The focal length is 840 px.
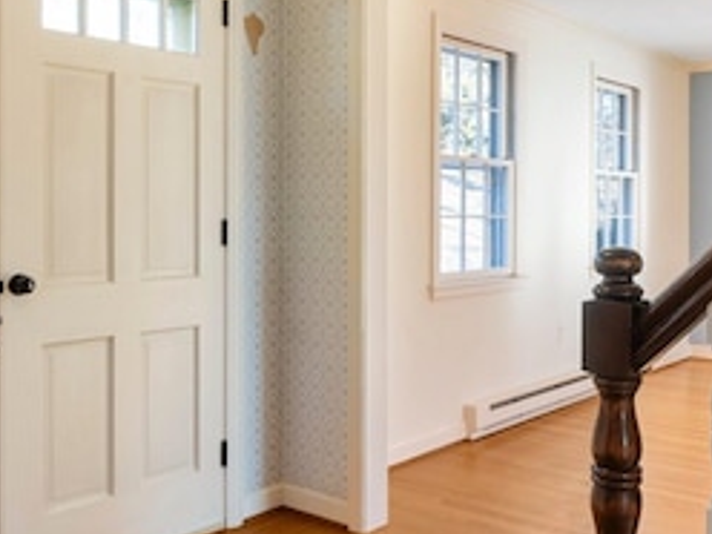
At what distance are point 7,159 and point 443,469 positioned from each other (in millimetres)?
2413

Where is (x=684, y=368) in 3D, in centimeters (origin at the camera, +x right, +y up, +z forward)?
(256, -78, 627)

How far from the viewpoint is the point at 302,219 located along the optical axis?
3.41 metres

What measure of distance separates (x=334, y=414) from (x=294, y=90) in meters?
1.30

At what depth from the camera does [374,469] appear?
3.31 m

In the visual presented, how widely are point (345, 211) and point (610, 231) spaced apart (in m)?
3.27

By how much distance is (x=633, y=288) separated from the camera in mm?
1442

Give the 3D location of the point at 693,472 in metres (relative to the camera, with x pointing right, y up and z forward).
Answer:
(1.57, -0.94, 3.77)

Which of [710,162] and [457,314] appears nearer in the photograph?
[457,314]

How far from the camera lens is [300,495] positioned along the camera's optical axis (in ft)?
11.5

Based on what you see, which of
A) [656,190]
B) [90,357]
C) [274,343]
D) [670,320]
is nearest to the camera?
[670,320]

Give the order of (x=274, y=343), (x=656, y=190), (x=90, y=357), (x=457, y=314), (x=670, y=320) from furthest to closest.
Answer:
(x=656, y=190)
(x=457, y=314)
(x=274, y=343)
(x=90, y=357)
(x=670, y=320)

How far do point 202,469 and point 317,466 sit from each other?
1.45 ft

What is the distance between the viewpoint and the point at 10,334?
2765 millimetres

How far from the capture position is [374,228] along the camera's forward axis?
3.24 m

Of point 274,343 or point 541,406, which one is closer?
point 274,343

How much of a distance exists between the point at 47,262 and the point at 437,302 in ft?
6.94

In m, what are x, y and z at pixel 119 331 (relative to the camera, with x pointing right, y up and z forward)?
(-0.79, -0.21, 3.03)

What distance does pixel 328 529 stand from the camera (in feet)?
10.9

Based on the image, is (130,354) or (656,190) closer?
(130,354)

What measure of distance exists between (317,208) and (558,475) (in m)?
1.71

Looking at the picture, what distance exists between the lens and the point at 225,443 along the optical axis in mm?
3366

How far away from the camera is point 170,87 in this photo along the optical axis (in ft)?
10.1
